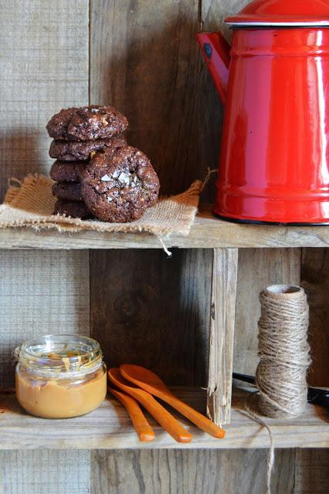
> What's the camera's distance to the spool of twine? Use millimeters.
972 mm
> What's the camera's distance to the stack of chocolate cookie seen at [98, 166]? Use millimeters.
902 mm
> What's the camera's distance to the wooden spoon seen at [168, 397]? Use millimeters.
1007 mm
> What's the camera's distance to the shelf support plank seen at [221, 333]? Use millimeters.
959 mm
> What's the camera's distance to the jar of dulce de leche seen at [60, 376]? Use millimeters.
963 mm
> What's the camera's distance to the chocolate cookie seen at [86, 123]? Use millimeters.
909 mm
